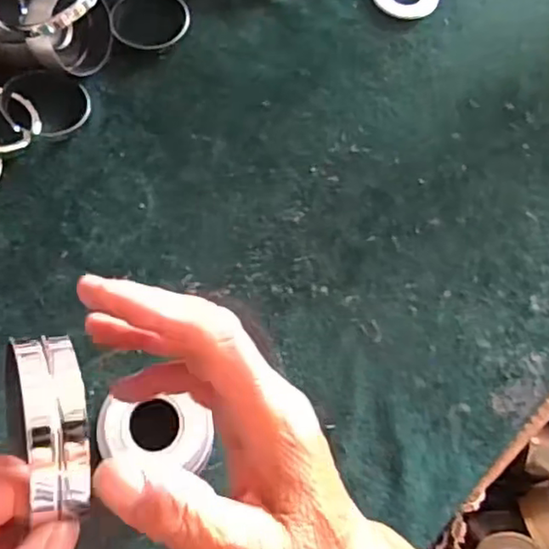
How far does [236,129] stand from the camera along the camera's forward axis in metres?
0.490

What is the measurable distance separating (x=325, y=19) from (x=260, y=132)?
133mm

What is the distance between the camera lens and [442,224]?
0.473 m

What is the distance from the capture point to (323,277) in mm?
443

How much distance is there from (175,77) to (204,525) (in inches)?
15.55

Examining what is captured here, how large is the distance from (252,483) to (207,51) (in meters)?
0.399

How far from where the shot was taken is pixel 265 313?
432 millimetres

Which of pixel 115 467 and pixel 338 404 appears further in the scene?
pixel 338 404

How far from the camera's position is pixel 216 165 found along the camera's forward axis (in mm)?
476

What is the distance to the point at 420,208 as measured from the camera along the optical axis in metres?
0.478

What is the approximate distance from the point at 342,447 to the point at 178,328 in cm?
22.2

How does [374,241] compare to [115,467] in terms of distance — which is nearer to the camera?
[115,467]

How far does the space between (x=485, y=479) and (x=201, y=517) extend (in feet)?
0.884

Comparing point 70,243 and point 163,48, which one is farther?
point 163,48

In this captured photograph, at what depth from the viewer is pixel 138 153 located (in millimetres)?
471

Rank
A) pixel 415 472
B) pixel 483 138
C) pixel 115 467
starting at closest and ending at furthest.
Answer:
pixel 115 467, pixel 415 472, pixel 483 138

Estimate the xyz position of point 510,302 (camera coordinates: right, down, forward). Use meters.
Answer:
(0.163, 0.019, 0.449)

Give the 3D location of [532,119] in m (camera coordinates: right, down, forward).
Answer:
(0.208, -0.126, 0.510)

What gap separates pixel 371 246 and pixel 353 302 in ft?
0.152

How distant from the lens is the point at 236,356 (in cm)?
21.9

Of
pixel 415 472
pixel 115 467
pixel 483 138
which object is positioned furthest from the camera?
pixel 483 138

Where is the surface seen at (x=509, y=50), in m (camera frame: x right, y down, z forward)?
(0.203, -0.194, 0.539)

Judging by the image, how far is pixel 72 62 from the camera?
1.616ft
